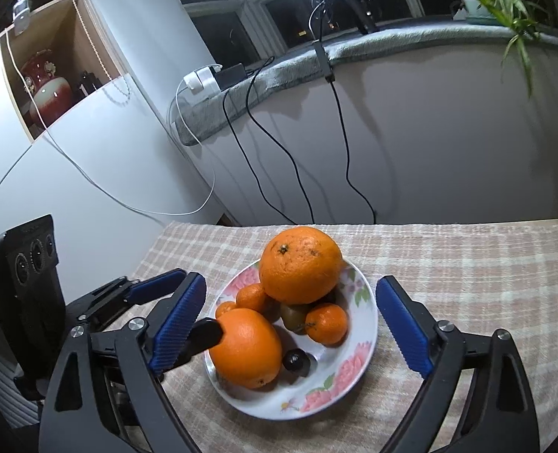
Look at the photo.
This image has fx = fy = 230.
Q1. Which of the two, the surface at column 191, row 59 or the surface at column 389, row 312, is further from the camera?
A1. the surface at column 191, row 59

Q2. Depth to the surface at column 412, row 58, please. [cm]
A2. 22.0 cm

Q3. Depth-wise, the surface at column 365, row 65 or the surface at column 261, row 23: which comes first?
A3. the surface at column 365, row 65

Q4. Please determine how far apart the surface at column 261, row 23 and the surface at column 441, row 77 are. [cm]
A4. 99.5 cm

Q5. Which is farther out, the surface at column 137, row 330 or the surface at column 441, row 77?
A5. the surface at column 441, row 77

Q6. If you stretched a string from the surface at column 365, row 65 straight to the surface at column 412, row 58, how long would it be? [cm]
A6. 7.3 cm

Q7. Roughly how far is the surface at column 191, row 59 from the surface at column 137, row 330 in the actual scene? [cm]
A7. 77.5 cm

